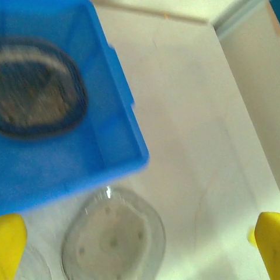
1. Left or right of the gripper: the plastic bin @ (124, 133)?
left
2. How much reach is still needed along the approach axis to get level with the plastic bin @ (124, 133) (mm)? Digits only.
197
